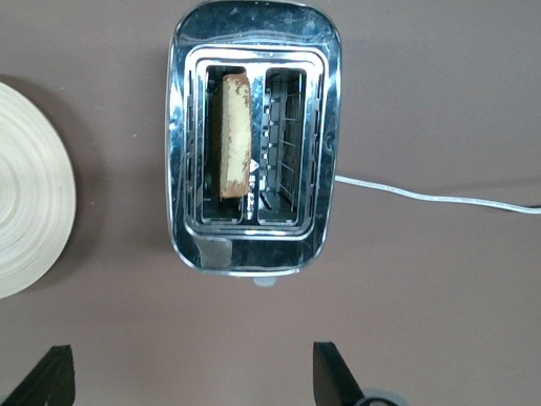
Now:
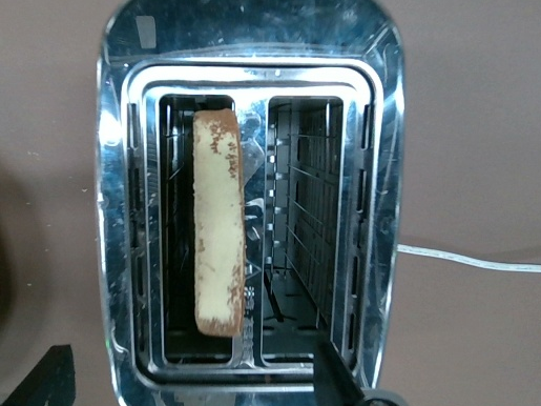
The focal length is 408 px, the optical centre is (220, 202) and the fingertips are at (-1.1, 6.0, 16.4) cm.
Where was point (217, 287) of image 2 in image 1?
[237, 161]
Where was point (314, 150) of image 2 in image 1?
[294, 104]
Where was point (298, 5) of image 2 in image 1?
[283, 17]
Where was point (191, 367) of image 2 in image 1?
[217, 224]
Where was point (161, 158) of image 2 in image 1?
[205, 101]
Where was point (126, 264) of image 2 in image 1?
[183, 160]
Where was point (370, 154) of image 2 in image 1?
[321, 101]
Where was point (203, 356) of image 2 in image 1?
[224, 219]
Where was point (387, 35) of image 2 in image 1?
[331, 35]
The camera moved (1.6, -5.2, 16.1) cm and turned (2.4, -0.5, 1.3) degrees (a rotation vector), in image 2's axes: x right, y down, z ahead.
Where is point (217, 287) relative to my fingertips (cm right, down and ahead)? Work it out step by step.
In image 1: (237, 161)
Lens distortion: small
Without the rotation = (237, 161) rotated by (-2.4, 0.5, -1.3) degrees = (240, 178)
Parallax in y = 178 - 287 = -109 px
Pixels from centre = 178 - 202 = -24 px
Depth = (focal length * move down - pixels from centre * move ahead) / parallax = (408 * (-5.2) - (-24) * 16.1) / (-109) = (-2121.6 - (-386.4)) / (-109) = -1735.2 / (-109) = 15.9 cm
Right of the camera = (x - centre x) * depth / focal length = (217 - 220) * 15.9 / 408 = -0.1 cm
Down from the camera = (y - centre y) * depth / focal length = (287 - 202) * 15.9 / 408 = 3.3 cm
From the fingertips = (right, down, depth) - fingertips = (-0.1, 3.3, 15.9) - (-1.1, 6.0, 16.4) = (1.0, -2.7, -0.5) cm
Between the fingers? no
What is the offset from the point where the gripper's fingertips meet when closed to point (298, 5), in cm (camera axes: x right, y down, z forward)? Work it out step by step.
In image 1: (283, 17)
Lens distortion: small
Without the rotation = (283, 17) rotated by (-2.4, 0.5, -1.3) degrees = (282, 36)
Parallax in y = 36 - 5 = 31 px
Pixels from centre = 36 - 202 = -166 px
Depth = (focal length * move down - pixels from centre * move ahead) / parallax = (408 * (-5.2) - (-166) * 16.1) / 31 = (-2121.6 - (-2672.6)) / 31 = 551 / 31 = 17.8 cm
Right of the camera = (x - centre x) * depth / focal length = (298 - 220) * 17.8 / 408 = 3.4 cm
Down from the camera = (y - centre y) * depth / focal length = (5 - 202) * 17.8 / 408 = -8.6 cm
From the fingertips = (right, down, depth) - fingertips = (3.4, -8.6, 17.8) - (-1.1, 6.0, 16.4) = (4.5, -14.6, 1.4) cm
Between the fingers? no
